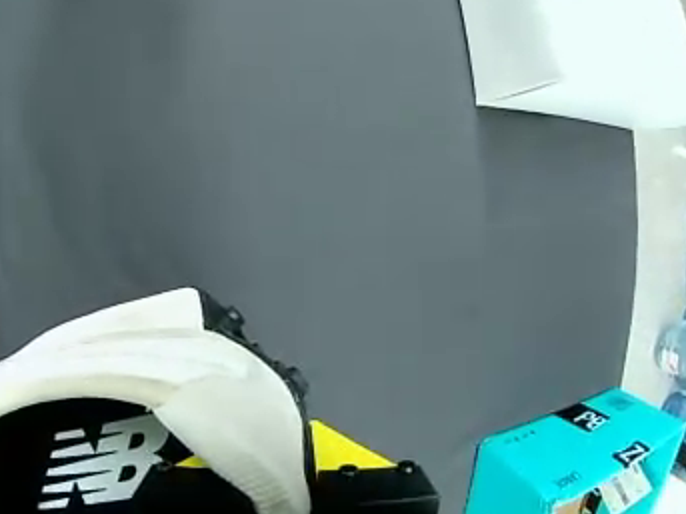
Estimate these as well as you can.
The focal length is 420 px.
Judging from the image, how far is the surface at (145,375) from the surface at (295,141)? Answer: Somewhere around 313 mm.
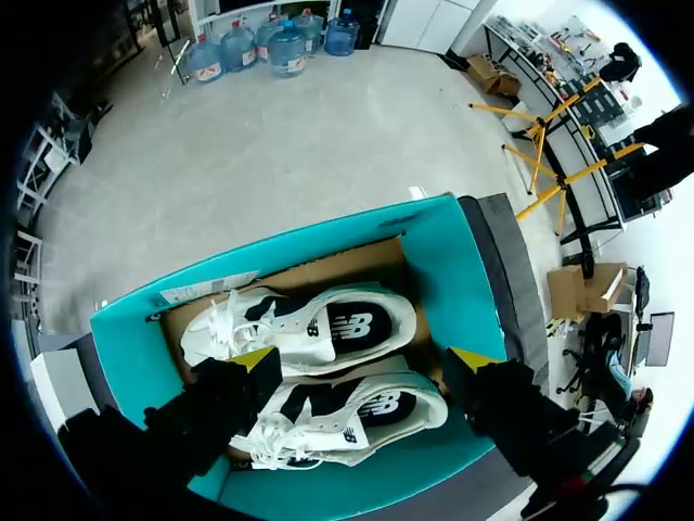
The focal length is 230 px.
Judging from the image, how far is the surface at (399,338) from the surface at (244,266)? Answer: Somewhere around 162 mm.
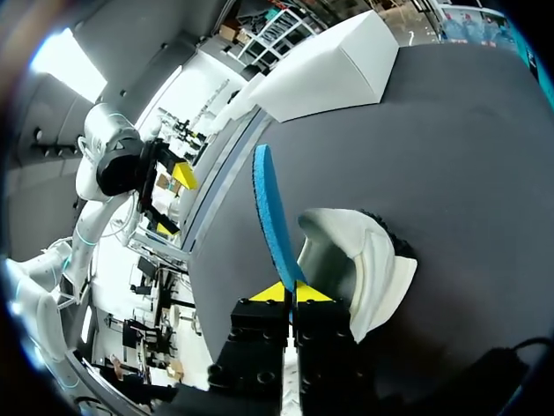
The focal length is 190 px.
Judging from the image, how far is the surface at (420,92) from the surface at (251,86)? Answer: Somewhere around 1190 mm.
